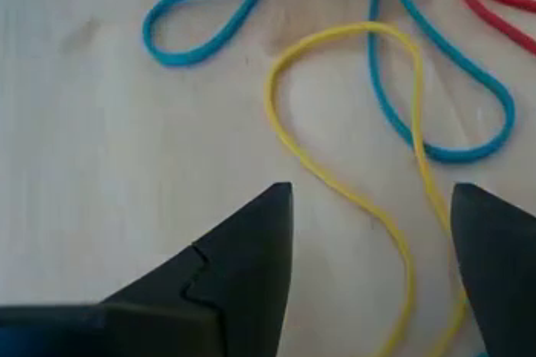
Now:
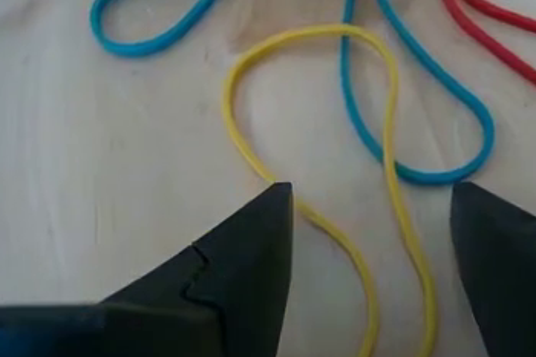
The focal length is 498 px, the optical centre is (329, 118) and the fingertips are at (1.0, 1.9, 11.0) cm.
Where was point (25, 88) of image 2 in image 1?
[92, 99]
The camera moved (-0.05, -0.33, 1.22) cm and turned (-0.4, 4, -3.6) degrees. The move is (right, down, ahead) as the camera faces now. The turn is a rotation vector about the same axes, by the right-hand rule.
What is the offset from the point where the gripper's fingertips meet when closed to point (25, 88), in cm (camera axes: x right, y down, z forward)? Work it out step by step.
In image 1: (92, 99)
Lens distortion: small
Without the rotation = (92, 99) rotated by (0.4, -4, 3.6) degrees = (50, 78)
Disparity in x = 50 − 25 = 25 px
Pixels from centre = 50 − 329 = -279 px
Depth = (focal length × move right − pixels from centre × move ahead) / disparity = (498 × (-0.05) − (-279) × 1.22) / 25 = (-24.9 − (-340.38)) / 25 = 315.48 / 25 = 12.6 cm
Right of the camera = (x − centre x) × depth / focal length = (25 − 329) × 12.6 / 498 = -7.7 cm
Down from the camera = (y − centre y) × depth / focal length = (88 − 118) × 12.6 / 498 = -0.8 cm
Offset = (right, down, depth) − fingertips = (-7.7, -0.8, 12.6) − (1.0, 1.9, 11.0) = (-8.7, -2.7, 1.6) cm
Between the fingers? no
